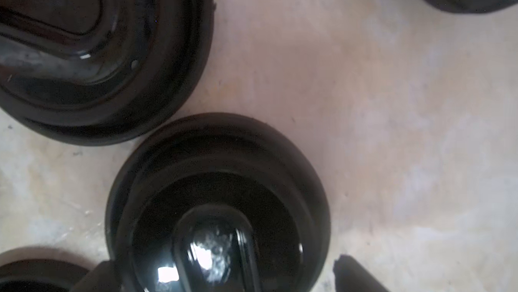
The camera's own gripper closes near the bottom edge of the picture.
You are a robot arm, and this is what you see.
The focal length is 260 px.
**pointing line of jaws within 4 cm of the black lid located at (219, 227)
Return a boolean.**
True

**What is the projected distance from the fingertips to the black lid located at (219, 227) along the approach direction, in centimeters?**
0.6 cm.

